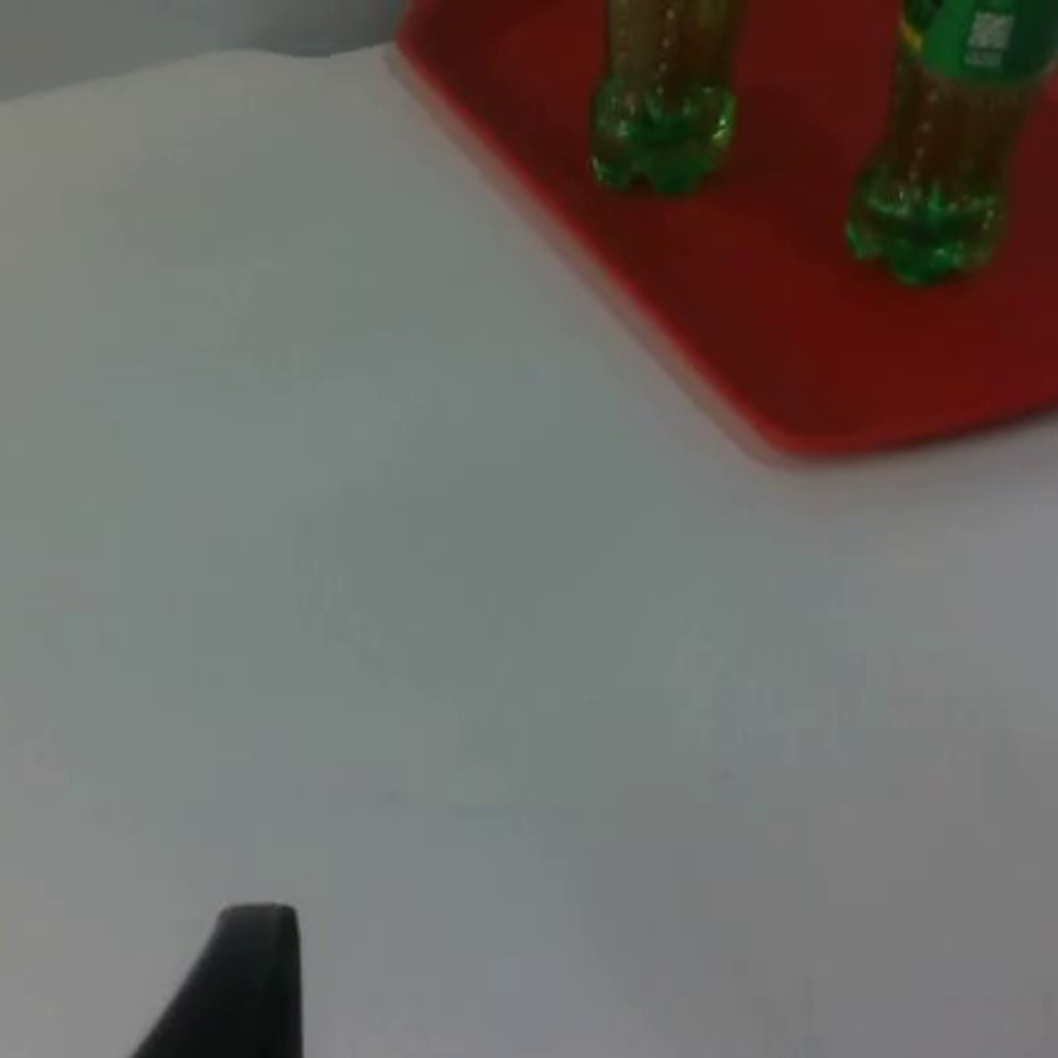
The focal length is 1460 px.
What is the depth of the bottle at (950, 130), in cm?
53.6
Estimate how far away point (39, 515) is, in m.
0.545
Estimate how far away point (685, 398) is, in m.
0.564
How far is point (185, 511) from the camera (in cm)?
54.1
